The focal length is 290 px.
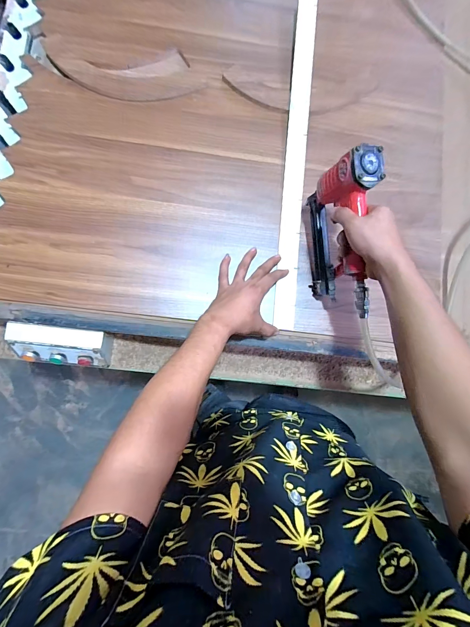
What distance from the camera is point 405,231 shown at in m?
0.63

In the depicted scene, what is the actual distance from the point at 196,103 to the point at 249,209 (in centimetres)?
25.5

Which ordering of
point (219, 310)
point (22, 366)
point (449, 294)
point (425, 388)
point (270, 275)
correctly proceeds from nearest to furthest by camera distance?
point (425, 388) → point (219, 310) → point (270, 275) → point (449, 294) → point (22, 366)

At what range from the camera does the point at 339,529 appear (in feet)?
0.91

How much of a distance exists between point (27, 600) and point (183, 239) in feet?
1.71

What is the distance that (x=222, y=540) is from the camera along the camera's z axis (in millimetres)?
238

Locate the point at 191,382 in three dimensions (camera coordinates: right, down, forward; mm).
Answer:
(-61, 96, 405)

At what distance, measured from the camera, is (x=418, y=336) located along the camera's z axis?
1.179 ft

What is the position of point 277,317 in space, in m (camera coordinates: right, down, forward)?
(0.089, 0.009, 0.612)

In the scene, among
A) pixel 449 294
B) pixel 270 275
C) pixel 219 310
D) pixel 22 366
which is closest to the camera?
pixel 219 310

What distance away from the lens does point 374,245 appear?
15.77 inches

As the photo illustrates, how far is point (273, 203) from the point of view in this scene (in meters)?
0.61

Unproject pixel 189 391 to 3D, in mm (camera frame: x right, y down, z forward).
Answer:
(-62, 108, 400)

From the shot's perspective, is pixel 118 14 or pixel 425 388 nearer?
pixel 425 388

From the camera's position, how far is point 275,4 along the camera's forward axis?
649 millimetres

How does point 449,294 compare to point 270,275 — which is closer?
point 270,275

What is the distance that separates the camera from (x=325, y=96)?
620 millimetres

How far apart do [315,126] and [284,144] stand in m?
0.08

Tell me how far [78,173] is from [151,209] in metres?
0.16

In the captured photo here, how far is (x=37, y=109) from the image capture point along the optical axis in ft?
1.99

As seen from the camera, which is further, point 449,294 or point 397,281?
point 449,294

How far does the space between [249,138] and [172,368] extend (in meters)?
0.51

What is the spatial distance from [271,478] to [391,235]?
0.35 m
